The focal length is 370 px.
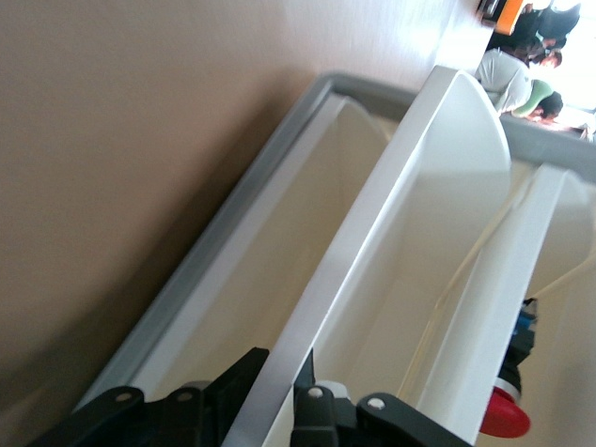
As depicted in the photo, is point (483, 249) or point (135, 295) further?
point (483, 249)

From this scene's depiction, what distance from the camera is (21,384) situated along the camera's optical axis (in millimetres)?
138

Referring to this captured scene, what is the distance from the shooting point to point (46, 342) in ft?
0.459

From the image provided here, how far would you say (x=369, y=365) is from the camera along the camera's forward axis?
1.156 ft

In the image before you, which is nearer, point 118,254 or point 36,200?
point 36,200

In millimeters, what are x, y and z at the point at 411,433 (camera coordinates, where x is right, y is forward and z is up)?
(30, 94, -55)

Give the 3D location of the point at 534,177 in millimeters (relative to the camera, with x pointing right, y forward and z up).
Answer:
(131, 199, 26)

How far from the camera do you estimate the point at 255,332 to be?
0.242 m

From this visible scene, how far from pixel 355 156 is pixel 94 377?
0.200 meters

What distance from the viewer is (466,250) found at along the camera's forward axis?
0.894ft

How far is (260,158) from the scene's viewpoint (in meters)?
0.211

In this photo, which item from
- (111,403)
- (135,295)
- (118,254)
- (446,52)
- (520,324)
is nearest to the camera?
(111,403)

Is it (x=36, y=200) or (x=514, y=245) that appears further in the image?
(x=514, y=245)

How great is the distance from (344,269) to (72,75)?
108 millimetres

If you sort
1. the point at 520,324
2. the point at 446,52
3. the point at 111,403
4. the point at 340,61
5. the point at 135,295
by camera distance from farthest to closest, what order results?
the point at 446,52
the point at 340,61
the point at 520,324
the point at 135,295
the point at 111,403

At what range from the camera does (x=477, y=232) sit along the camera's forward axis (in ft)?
0.821

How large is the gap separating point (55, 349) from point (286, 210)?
129 millimetres

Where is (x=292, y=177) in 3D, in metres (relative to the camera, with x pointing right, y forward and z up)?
(-0.003, 0.210, 0.026)

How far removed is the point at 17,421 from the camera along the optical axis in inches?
5.68

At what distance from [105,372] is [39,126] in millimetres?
119

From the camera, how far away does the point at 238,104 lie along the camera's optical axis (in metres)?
0.182

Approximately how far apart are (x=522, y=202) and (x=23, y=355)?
0.785 feet
